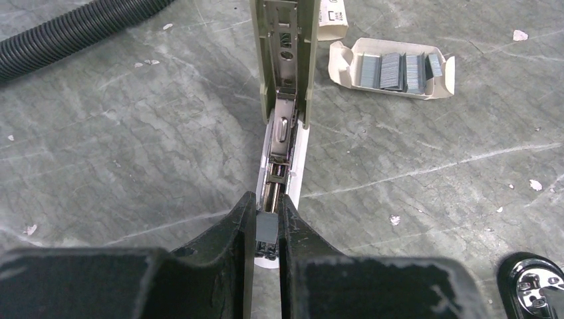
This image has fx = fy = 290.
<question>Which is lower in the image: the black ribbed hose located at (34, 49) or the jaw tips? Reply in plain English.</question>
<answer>The jaw tips are lower in the image.</answer>
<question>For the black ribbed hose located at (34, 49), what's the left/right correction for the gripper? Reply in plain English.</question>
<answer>Should be 17.8 cm to the left.</answer>
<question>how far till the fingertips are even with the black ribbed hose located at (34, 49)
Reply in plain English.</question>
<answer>11.4 cm.</answer>
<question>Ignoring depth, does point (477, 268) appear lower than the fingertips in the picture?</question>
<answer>Yes.</answer>
